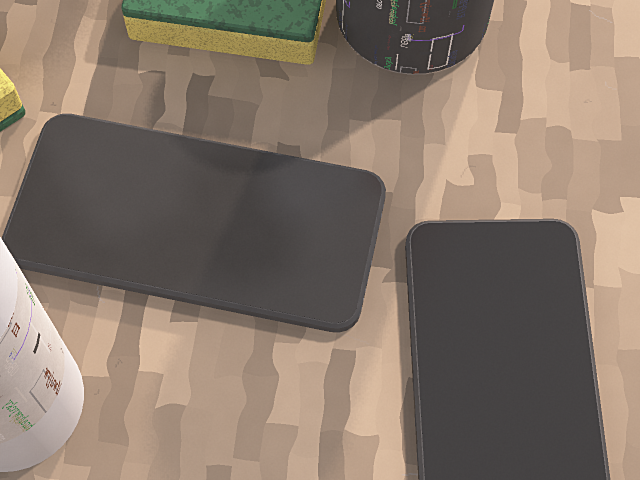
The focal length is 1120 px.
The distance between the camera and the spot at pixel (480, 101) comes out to 524 millimeters.
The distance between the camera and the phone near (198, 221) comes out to 488 millimeters.
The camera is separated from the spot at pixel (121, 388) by 465 millimeters.
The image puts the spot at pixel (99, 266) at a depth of 479 millimeters.
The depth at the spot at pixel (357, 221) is 488 millimeters.
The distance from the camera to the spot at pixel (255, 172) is 498 millimeters.
